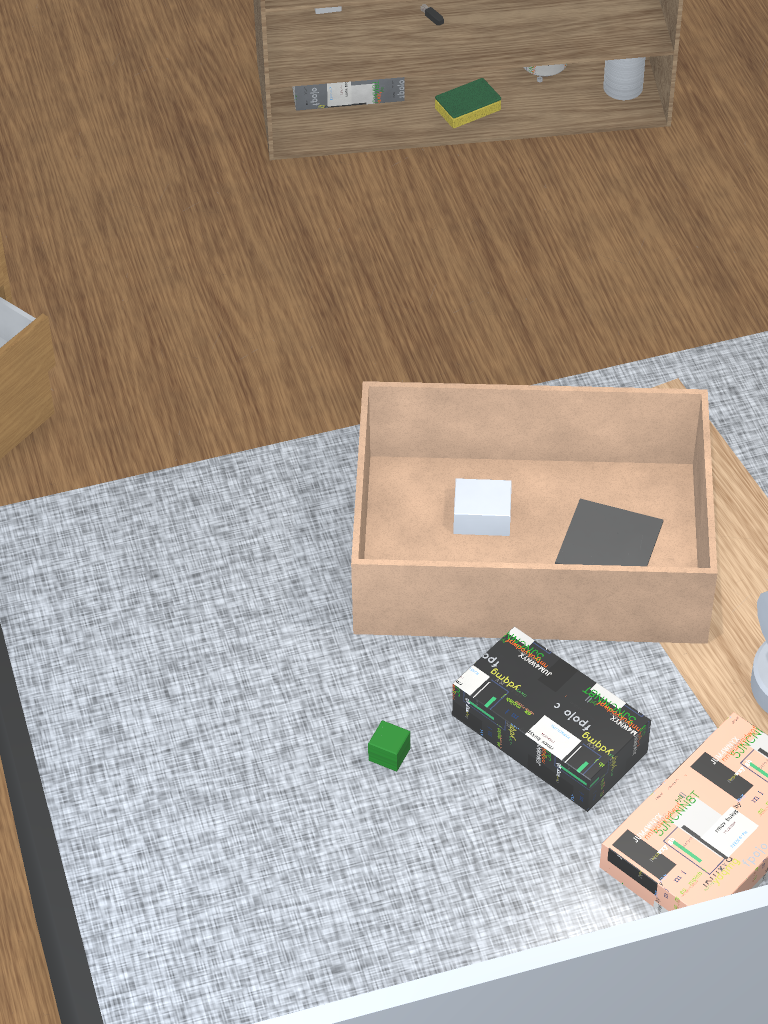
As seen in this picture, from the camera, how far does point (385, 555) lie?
2.849 m

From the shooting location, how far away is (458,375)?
13.839 feet

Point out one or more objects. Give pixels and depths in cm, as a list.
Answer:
- block (389,745): 264.9 cm

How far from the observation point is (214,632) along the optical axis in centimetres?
278.7

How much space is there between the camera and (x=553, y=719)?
2.637 m

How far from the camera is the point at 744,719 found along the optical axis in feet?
8.693

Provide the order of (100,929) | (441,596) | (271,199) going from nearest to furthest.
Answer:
(100,929) → (441,596) → (271,199)

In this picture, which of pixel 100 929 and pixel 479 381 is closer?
pixel 100 929

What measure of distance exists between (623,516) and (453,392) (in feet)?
0.771

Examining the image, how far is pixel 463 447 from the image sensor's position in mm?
2925

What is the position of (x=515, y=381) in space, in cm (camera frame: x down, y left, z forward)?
(-21.2, -21.4, 420.8)

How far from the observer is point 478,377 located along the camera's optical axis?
4215 millimetres

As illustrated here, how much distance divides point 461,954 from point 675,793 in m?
0.271

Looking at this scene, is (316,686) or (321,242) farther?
(321,242)

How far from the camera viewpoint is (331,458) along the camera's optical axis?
2.946 meters

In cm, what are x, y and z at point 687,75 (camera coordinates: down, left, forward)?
(-79.3, -55.1, 469.3)

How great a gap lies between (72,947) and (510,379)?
203.2 cm

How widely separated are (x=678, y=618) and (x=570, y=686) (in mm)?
156
